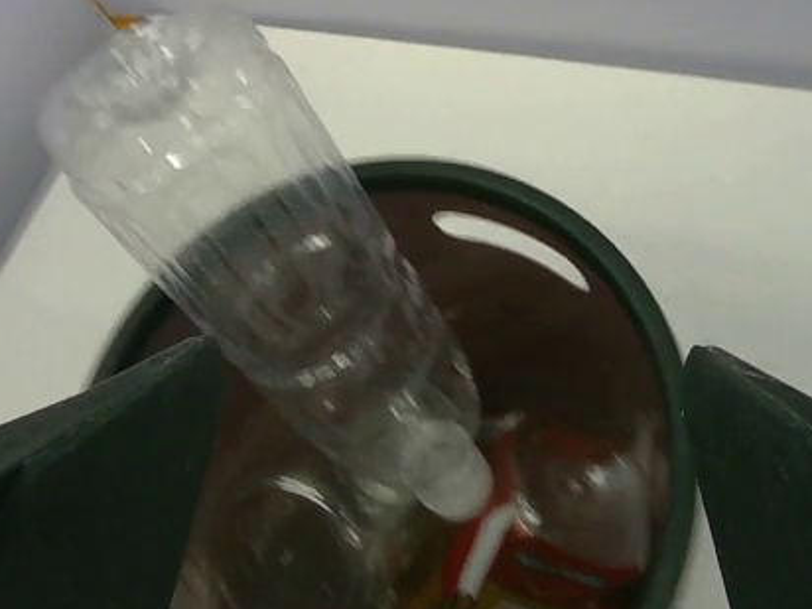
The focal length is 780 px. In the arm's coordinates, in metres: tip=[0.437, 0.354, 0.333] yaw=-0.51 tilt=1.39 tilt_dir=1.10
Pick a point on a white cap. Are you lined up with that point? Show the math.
White cap: pixel (448, 477)
Where the gripper would land if lowered vertically: (557, 523)
Offset right in the image ≈ -0.038 m
Offset up in the image ≈ 0.015 m
Image right, in the arm's axes = (cos(yaw), sin(yaw)) = (cos(-0.51), sin(-0.51)) = (0.873, -0.488)
Image up, in the arm's axes = (-sin(yaw), cos(yaw)) = (0.488, 0.873)
Move = offset right × image right + offset up × image up = -0.038 × (0.873, -0.488) + 0.015 × (0.488, 0.873) = (-0.026, 0.032) m
Target = tip + move = (0.437, 0.354) + (-0.026, 0.032) = (0.411, 0.386) m
Length of the move = √((-0.026)² + 0.032²) = 0.041 m
Lined up (within 0.02 m)? 0.041 ≥ 0.02, so no
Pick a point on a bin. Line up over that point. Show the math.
Bin: pixel (572, 336)
Where the gripper would land if lowered vertically: (557, 523)
Offset right in the image ≈ 0.012 m
Offset up in the image ≈ 0.058 m
Image right, in the arm's axes = (cos(yaw), sin(yaw)) = (cos(-0.51), sin(-0.51)) = (0.873, -0.488)
Image up, in the arm's axes = (-sin(yaw), cos(yaw)) = (0.488, 0.873)
Move = offset right × image right + offset up × image up = 0.012 × (0.873, -0.488) + 0.058 × (0.488, 0.873) = (0.039, 0.045) m
Target = tip + move = (0.437, 0.354) + (0.039, 0.045) = (0.476, 0.399) m
Length of the move = √(0.039² + 0.045²) = 0.060 m
Lined up to begin with (within 0.02 m)? 0.060 ≥ 0.02, so no
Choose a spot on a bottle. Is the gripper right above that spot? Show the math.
Bottle: pixel (186, 136)
Where the gripper would land if lowered vertically: (557, 523)
Offset right in the image ≈ -0.074 m
Offset up in the image ≈ 0.071 m
Image right, in the arm's axes = (cos(yaw), sin(yaw)) = (cos(-0.51), sin(-0.51)) = (0.873, -0.488)
Image up, in the arm's axes = (-sin(yaw), cos(yaw)) = (0.488, 0.873)
Move = offset right × image right + offset up × image up = -0.074 × (0.873, -0.488) + 0.071 × (0.488, 0.873) = (-0.030, 0.098) m
Target = tip + move = (0.437, 0.354) + (-0.030, 0.098) = (0.407, 0.452) m
Length of the move = √((-0.030)² + 0.098²) = 0.102 m
Lined up (within 0.02 m)? 0.102 ≥ 0.02, so no
